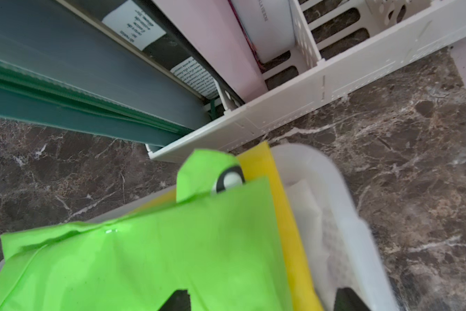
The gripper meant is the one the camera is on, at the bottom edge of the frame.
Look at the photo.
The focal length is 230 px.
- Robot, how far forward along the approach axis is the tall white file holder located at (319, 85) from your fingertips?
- 148 mm or so.
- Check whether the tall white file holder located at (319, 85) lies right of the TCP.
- Yes
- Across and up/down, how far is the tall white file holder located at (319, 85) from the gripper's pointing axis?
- You'd move 50 mm to the right and 59 mm up.
